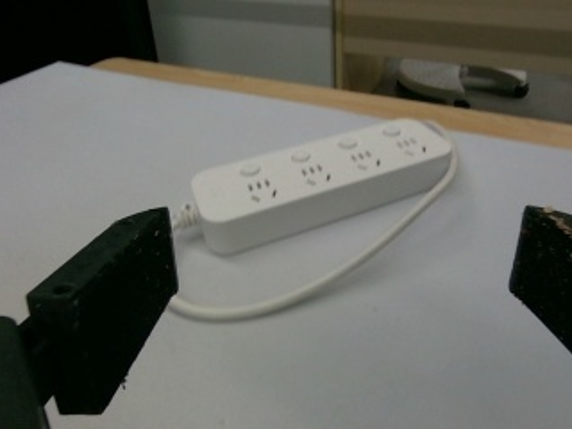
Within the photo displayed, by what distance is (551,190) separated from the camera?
301 mm

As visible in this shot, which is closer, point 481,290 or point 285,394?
point 285,394

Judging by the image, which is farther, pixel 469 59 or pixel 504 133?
pixel 469 59

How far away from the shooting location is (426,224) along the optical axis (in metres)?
0.284

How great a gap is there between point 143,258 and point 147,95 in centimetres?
48.9

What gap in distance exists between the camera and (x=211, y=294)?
25.2 centimetres

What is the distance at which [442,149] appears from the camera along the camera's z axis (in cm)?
30.1

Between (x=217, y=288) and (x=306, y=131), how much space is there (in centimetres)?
21.5

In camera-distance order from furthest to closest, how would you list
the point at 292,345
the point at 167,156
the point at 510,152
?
the point at 167,156
the point at 510,152
the point at 292,345

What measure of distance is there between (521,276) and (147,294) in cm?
8.8

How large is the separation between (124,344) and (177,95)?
0.480m

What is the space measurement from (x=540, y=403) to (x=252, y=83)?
0.517m

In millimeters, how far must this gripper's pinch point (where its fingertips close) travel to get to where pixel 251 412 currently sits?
124

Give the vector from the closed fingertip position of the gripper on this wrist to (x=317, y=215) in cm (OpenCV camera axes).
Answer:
(0.8, -0.6, 17.3)

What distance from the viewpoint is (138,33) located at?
1474 mm

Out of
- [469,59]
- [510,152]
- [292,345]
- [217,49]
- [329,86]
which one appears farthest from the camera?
[217,49]

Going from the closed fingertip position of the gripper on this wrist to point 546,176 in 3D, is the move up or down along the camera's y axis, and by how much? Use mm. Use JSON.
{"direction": "up", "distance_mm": 39}

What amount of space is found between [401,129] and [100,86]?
0.446 metres

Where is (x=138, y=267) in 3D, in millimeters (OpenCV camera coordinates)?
(-30, 11, 82)

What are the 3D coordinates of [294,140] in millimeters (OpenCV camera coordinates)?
(9, -76, 398)

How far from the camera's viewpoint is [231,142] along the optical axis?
1.323 ft

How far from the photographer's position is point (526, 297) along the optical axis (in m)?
0.090

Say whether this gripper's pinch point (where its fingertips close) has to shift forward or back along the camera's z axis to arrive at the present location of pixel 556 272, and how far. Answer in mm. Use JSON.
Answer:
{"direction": "back", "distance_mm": 31}

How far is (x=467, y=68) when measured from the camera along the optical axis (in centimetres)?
200.1

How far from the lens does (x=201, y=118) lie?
0.452 meters

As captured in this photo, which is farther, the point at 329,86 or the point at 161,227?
the point at 329,86

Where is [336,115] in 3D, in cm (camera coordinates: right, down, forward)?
(5.7, -11.0, 42.9)
